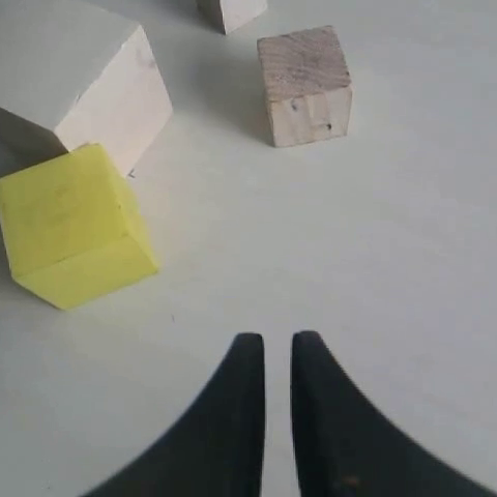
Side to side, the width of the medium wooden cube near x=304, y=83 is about 5 centimeters.
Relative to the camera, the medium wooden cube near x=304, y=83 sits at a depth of 30 centimeters.
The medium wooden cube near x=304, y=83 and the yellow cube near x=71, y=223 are 15 centimeters apart.
